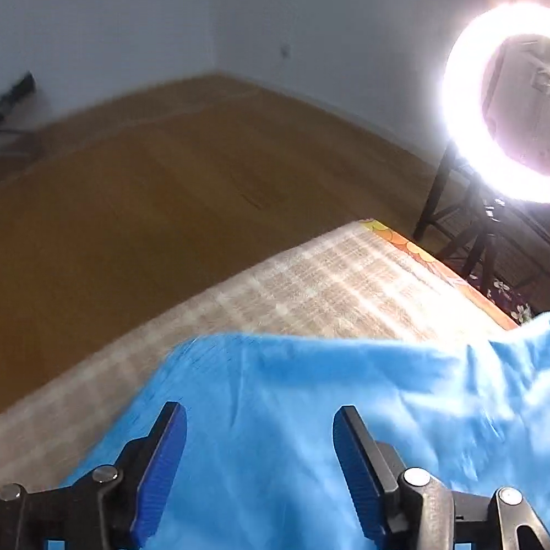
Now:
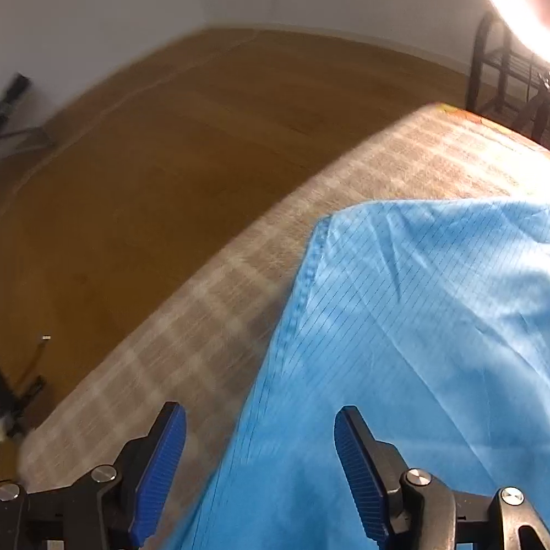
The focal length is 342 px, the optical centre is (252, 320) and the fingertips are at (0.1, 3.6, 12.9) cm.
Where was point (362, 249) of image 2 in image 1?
[209, 377]
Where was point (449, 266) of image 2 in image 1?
[291, 403]
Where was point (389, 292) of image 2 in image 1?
[224, 418]
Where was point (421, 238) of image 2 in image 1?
[271, 374]
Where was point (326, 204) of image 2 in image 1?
[207, 320]
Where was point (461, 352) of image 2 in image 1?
[271, 485]
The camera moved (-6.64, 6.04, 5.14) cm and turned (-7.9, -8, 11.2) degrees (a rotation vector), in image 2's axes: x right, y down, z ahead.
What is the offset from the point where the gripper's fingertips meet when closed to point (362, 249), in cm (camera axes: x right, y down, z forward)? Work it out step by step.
In image 1: (209, 377)
Lens distortion: small
Without the rotation = (209, 377) rotated by (7.9, 8, -11.2) degrees = (264, 332)
Shift in x = 264 - 362 = -98 px
Pixels from centre = 264 - 252 = 12 px
Depth = (focal length × move right - pixels from centre × move ahead) / shift = (342 × (-6.64) - 12 × 5.14) / (-98) = (-2270.88 - 61.68) / (-98) = -2332.56 / (-98) = 23.8 cm
Right of the camera ≈ 8.1 cm
Down from the camera ≈ -5.3 cm
From the fingertips = (right, down, depth) - fingertips = (8.1, -5.3, 23.8) - (0.1, 3.6, 12.9) = (8.0, -8.9, 10.9) cm
Would the fingertips close on that exact spot? no
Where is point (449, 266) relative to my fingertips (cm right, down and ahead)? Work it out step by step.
In image 1: (291, 403)
Lens distortion: too large to triangulate
Depth ≈ 21.9 cm
Right of the camera ≈ 14.5 cm
Down from the camera ≈ -4.0 cm
From the fingertips = (right, down, depth) - fingertips = (14.5, -4.0, 21.9) - (0.1, 3.6, 12.9) = (14.4, -7.6, 9.0) cm
Would the fingertips close on that exact spot? no
